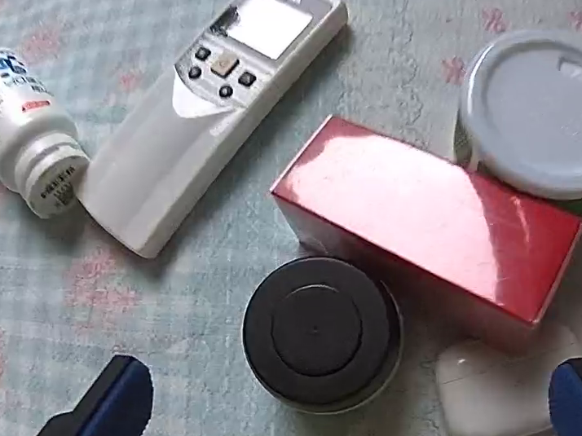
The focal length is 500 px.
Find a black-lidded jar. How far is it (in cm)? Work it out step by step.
Position in the image: (320, 334)
Endpoints: (254, 291), (389, 381)
Apparent size = √((389 − 254)² + (381 − 291)²) = 162 px
Physical size ≈ 5.3 cm
Distance = focal length × physical size ÷ apparent size = 500 × 5.3 ÷ 162 = 16.4 cm
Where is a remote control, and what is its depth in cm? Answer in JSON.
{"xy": [217, 108], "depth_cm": 21.4}
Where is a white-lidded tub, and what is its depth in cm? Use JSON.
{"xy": [551, 125], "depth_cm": 16.1}
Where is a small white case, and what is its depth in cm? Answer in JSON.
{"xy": [490, 402], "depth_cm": 17.2}
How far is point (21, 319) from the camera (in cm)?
21.3
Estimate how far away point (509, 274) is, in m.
0.146
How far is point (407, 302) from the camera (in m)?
0.195
